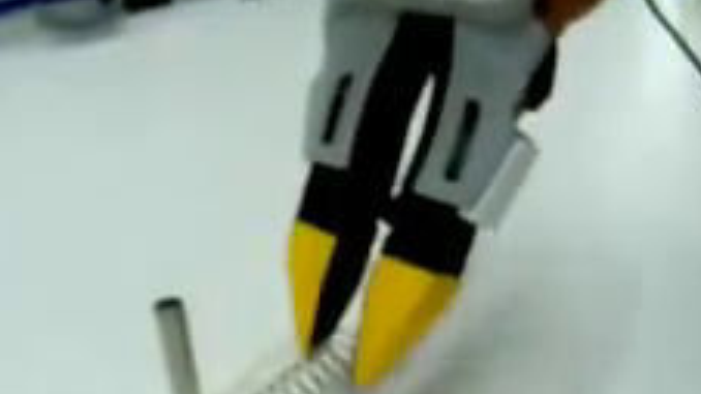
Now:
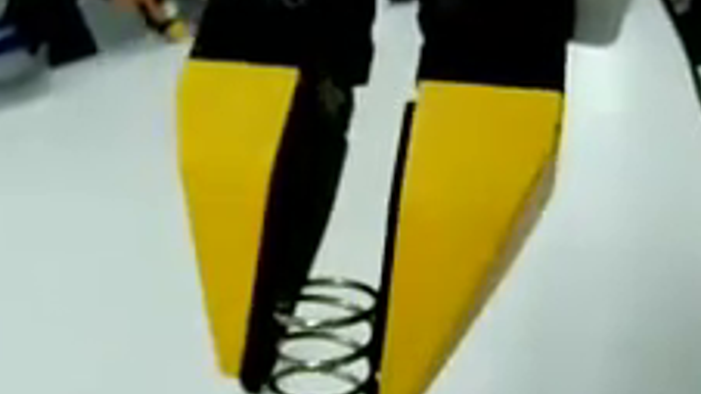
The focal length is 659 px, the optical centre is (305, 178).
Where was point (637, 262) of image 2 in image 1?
[685, 246]
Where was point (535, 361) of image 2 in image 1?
[583, 320]
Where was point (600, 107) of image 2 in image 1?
[662, 104]
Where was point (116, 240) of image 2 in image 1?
[187, 172]
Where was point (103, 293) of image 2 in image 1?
[173, 218]
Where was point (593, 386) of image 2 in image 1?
[636, 349]
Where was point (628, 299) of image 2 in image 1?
[674, 277]
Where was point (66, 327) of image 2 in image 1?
[135, 245]
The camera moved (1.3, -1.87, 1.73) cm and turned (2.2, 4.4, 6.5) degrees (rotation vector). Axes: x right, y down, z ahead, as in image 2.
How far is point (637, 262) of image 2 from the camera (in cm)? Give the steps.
In image 1: (685, 246)
Lens distortion: too large to triangulate
Depth ≈ 34.4 cm
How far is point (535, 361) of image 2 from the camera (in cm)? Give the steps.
In image 1: (583, 320)
Lens distortion: too large to triangulate
Depth ≈ 28.1 cm
